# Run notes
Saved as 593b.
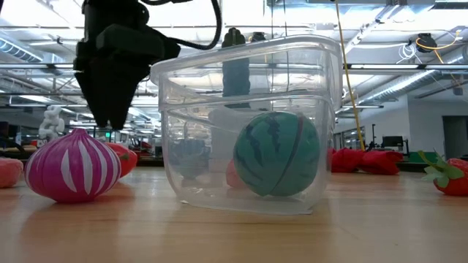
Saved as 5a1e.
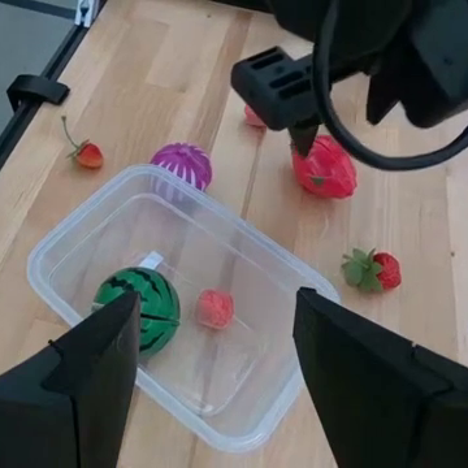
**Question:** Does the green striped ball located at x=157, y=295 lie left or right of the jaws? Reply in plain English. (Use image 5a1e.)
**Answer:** Relative to the gripper, the green striped ball located at x=157, y=295 is on the left.

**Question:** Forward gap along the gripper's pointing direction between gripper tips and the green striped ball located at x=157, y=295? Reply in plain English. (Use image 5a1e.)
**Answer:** Projected onto the approach axis, the distance from the fingertips to the green striped ball located at x=157, y=295 comes to 144 mm.

